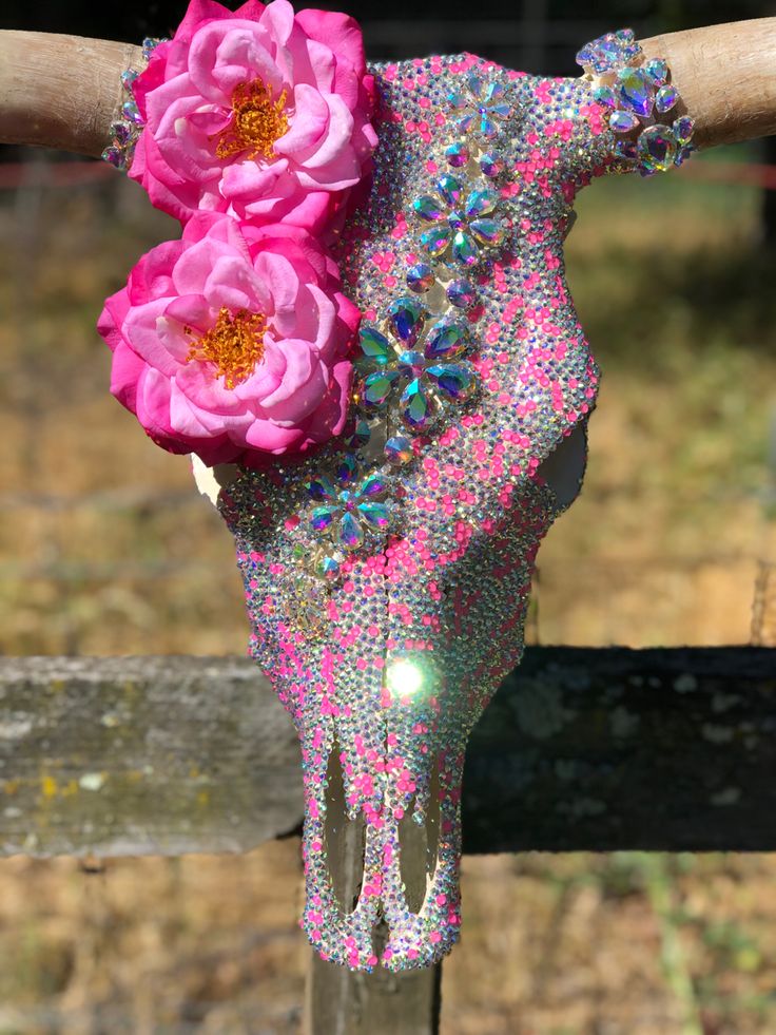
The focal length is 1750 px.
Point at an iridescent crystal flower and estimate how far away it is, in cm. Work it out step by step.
Position in the image: (415, 364)
Edge pixels: (413, 299), (419, 430)
Span in pixels = √((419 - 413)² + (430 - 299)²) = 131 px
True span ≈ 6.8 cm
Distance from the camera = focal length × true span / span in pixels = 1750 × 6.8 / 131 = 90.8 cm
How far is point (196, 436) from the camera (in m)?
0.890
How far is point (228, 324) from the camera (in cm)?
89.1
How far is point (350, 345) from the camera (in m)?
0.906
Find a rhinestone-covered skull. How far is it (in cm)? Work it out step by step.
Position in the image: (434, 464)
Edge pixels: (333, 958), (510, 72)
Span in pixels = √((510 - 333)² + (958 - 72)²) = 904 px
True span ≈ 47.4 cm
Distance from the camera = focal length × true span / span in pixels = 1750 × 47.4 / 904 = 91.8 cm
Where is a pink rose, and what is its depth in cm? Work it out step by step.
Position in the image: (233, 342)
Edge pixels: (109, 300), (349, 384)
Span in pixels = √((349 - 109)² + (384 - 300)²) = 254 px
True span ≈ 13.0 cm
Distance from the camera = focal length × true span / span in pixels = 1750 × 13.0 / 254 = 89.6 cm
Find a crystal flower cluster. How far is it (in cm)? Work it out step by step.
Position in the image: (418, 337)
Edge pixels: (333, 581), (502, 83)
Span in pixels = √((502 - 333)² + (581 - 83)²) = 526 px
True span ≈ 27.3 cm
Distance from the camera = focal length × true span / span in pixels = 1750 × 27.3 / 526 = 90.8 cm
